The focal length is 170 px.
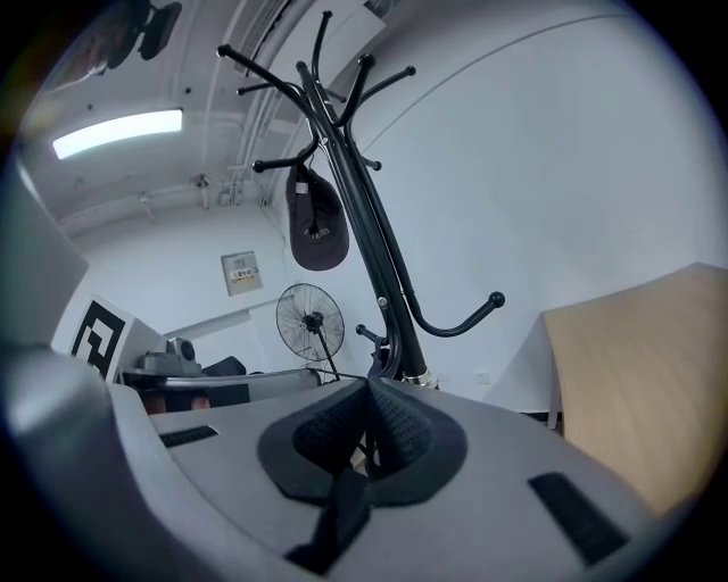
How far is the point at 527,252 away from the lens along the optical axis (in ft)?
2.13

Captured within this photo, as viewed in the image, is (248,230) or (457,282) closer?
(457,282)

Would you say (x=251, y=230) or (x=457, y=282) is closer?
(x=457, y=282)

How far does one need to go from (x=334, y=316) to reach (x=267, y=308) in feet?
3.24

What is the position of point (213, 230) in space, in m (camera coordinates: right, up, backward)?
(-1.983, 0.815, -1.701)

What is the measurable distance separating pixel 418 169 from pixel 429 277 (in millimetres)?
674

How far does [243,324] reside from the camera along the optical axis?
1836 millimetres

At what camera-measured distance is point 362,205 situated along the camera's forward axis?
209 millimetres

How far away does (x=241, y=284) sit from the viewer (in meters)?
1.86

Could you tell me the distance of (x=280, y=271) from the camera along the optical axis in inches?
86.77

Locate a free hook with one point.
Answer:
(461,324)

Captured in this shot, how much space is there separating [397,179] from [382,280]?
3.570 ft

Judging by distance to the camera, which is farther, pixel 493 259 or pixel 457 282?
pixel 457 282

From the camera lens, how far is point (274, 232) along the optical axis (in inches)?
87.36

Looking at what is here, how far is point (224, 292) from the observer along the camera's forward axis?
1.71 meters

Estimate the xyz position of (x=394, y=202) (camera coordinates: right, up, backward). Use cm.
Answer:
(17.4, 60.2, -105.9)

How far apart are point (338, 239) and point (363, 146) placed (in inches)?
46.86

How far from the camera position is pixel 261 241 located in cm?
208.5
